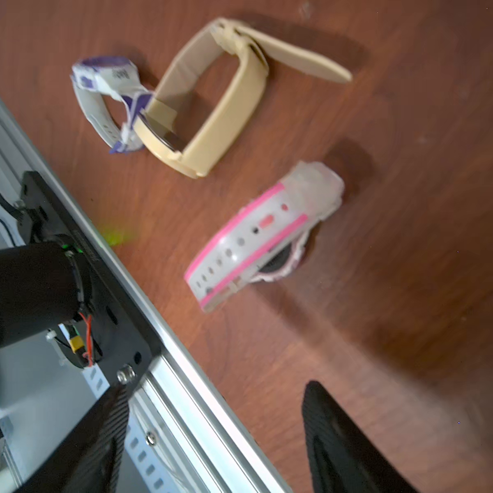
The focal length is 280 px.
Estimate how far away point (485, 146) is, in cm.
8.1
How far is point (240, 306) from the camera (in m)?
0.139
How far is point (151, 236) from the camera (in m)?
0.170
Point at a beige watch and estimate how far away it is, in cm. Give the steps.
Pixel: (193, 156)
Edges: (142, 142), (290, 44)
Size in the image = √((290 - 142)² + (142 - 44)²) = 178 px
Real size ≈ 7.0 cm
Depth = focal length × real size / size in the image = 280 × 7.0 / 178 = 11.0 cm
